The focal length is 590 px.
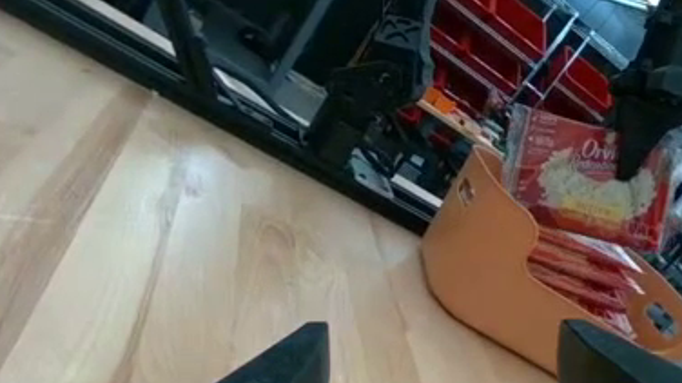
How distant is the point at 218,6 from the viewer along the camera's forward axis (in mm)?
3086

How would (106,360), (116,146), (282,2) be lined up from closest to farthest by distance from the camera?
(106,360) < (116,146) < (282,2)

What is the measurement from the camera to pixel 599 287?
509 millimetres

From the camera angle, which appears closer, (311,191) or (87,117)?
(87,117)

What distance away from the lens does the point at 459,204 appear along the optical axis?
53.2 centimetres

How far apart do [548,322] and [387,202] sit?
8.20 inches

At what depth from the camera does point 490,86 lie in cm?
378.3

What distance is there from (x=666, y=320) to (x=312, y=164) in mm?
394

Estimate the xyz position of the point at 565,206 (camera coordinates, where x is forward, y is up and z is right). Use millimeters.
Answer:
(513, -13, 201)

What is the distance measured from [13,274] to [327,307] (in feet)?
0.63

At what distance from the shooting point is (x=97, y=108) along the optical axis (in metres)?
0.45

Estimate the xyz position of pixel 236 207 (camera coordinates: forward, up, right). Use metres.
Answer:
(0.447, -0.013, -0.077)

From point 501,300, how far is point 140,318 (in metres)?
0.30

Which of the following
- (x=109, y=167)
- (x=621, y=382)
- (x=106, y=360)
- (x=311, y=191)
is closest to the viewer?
(x=621, y=382)

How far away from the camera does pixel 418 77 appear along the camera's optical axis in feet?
1.86

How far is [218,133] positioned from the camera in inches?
21.72

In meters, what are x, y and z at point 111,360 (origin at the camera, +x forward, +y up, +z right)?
(0.256, -0.073, -0.099)

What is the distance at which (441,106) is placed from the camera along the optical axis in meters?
3.09

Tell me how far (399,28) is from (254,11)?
8.869ft

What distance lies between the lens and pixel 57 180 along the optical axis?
34.7cm

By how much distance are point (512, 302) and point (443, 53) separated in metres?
3.53

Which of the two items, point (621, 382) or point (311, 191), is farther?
point (311, 191)

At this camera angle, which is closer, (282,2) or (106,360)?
(106,360)
